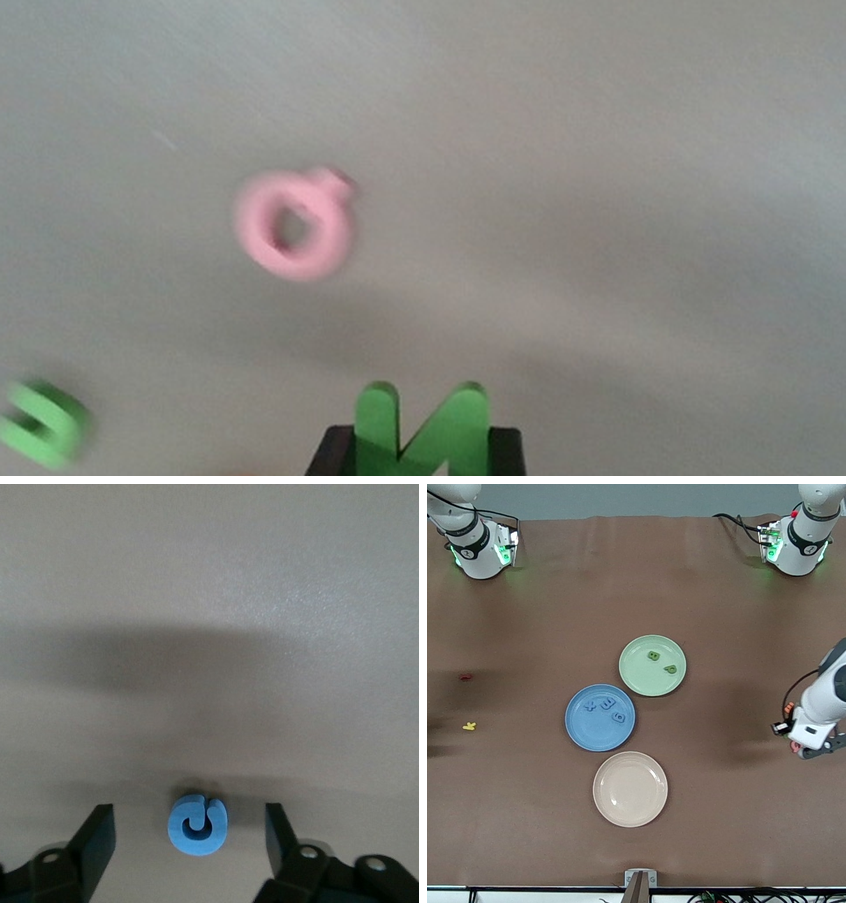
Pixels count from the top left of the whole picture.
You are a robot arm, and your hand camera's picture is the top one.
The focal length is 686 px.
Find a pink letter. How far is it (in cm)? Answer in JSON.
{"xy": [294, 220], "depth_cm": 22.8}
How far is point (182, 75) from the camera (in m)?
0.22
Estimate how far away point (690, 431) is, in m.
0.23
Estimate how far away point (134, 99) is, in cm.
22.4
